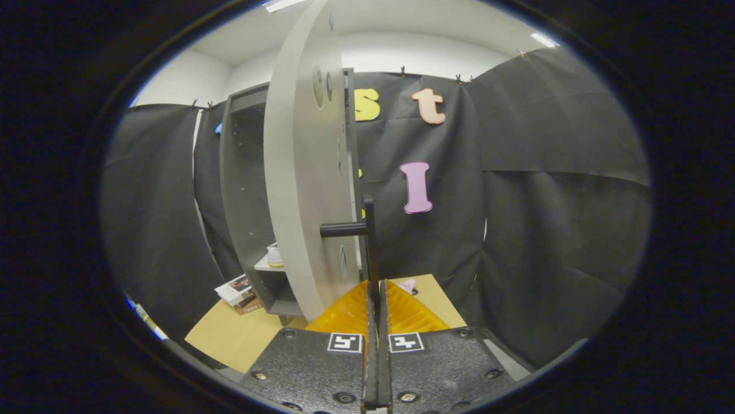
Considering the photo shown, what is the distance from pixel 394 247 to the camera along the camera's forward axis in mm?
302

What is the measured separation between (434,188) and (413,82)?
222mm

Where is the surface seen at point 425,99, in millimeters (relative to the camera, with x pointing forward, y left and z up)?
(253, -97, 210)

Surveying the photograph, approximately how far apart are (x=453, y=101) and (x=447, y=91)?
2.6 centimetres

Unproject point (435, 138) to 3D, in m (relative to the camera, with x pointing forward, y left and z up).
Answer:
(0.268, -0.108, 0.127)

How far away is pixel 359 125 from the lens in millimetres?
268

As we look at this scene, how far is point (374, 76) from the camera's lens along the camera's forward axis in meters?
0.25

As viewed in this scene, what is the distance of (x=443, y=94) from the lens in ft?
0.82

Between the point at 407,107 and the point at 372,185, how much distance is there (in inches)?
6.35

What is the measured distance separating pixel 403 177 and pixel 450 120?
0.14 m

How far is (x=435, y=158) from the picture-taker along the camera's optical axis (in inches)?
10.82

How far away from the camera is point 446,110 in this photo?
0.845 feet

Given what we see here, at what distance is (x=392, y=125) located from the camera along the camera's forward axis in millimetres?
266

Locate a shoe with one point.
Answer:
(276, 256)

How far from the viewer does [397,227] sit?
0.30m

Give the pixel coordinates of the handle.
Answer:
[368, 241]
